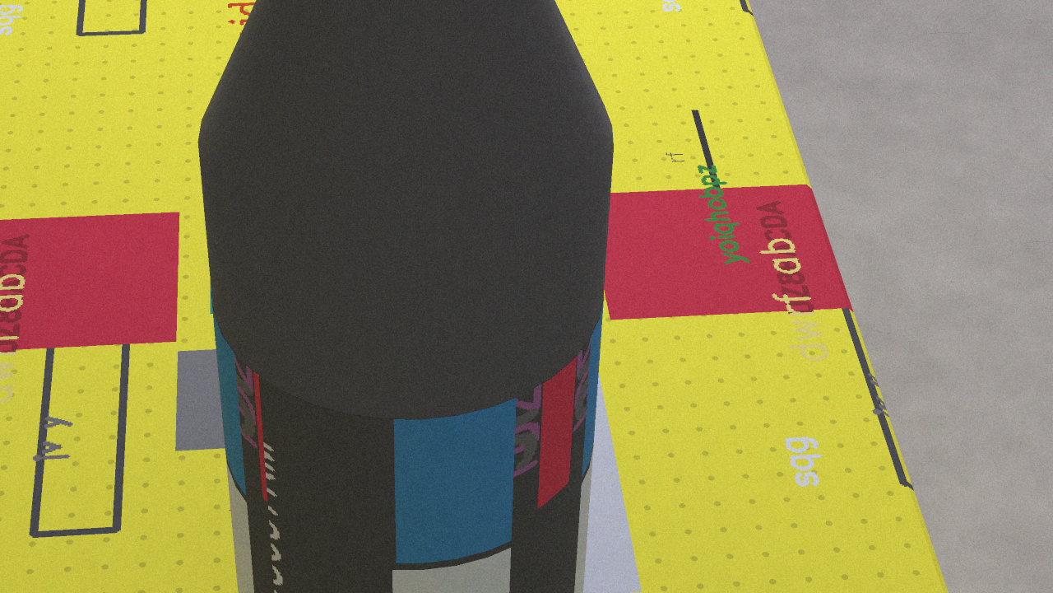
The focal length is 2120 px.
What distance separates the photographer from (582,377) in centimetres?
40.5

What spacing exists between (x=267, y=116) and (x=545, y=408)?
0.257 feet

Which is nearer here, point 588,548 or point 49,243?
point 588,548

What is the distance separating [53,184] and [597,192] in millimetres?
339

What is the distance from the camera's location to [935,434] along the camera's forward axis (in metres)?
1.552

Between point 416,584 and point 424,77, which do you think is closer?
point 424,77

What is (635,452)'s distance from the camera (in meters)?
0.591

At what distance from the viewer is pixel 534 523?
0.416 m

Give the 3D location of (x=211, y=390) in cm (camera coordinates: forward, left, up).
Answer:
(60.5, 9.0, -2.7)

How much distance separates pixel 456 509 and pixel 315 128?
85 mm

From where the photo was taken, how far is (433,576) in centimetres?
41.2

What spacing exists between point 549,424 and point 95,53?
378 millimetres

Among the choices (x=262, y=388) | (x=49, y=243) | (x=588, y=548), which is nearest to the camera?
(x=262, y=388)

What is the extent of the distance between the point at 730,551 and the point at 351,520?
0.608 feet

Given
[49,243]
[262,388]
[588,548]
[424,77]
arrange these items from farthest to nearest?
[49,243] > [588,548] > [262,388] > [424,77]

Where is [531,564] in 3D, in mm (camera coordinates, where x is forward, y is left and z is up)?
(424, -1, -54)

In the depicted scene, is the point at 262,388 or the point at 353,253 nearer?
the point at 353,253

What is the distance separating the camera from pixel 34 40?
734mm

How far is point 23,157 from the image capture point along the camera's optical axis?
2.244 ft

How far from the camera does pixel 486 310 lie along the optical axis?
37.1cm

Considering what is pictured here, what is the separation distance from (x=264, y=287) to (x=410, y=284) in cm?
2.9

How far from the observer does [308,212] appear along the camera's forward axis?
1.182 feet

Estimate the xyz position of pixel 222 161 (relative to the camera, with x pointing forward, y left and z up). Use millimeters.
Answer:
(372, 53, 24)
